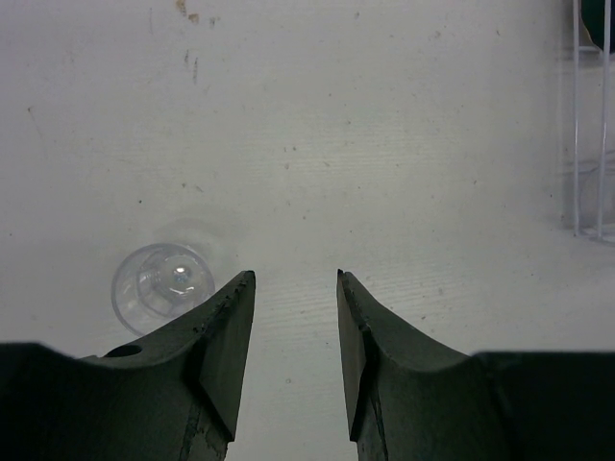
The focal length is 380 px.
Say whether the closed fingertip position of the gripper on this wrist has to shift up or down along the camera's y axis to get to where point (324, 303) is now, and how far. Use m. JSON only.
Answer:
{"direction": "down", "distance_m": 0.037}

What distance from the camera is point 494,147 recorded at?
346 millimetres

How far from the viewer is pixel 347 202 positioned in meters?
0.327

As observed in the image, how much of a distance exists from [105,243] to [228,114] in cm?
14.2

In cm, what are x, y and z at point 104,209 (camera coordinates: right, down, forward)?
(-16.5, -1.9, 29.4)

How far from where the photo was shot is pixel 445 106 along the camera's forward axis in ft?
1.099

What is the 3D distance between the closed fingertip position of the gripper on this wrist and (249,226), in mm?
175

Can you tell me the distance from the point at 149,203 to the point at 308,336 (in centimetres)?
17.5

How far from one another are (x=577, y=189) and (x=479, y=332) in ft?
0.556

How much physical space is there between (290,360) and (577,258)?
301 mm

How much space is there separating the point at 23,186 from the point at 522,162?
42.7cm

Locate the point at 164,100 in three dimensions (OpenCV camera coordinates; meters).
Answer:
(-0.118, -0.106, 0.295)

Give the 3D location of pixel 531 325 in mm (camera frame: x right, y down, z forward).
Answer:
(217, 91, 369)

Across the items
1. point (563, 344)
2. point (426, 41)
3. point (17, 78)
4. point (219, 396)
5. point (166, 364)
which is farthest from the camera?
point (563, 344)

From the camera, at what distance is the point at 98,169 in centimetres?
29.1

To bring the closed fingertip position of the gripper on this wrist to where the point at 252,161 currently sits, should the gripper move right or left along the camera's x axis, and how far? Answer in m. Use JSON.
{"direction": "left", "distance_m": 0.043}

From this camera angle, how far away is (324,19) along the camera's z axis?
31.1 cm

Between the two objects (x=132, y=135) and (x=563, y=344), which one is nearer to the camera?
(x=132, y=135)

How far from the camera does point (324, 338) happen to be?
0.333 meters

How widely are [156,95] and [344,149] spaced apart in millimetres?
158

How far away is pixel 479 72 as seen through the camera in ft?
1.109

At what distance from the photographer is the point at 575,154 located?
36.2 cm

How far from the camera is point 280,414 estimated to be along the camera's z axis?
0.333 meters

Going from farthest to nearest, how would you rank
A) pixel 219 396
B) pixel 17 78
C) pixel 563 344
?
1. pixel 563 344
2. pixel 17 78
3. pixel 219 396

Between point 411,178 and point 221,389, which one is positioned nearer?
point 221,389

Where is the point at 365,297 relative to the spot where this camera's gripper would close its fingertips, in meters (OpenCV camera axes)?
(0.024, -0.005, -0.036)

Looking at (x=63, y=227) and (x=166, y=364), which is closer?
(x=166, y=364)
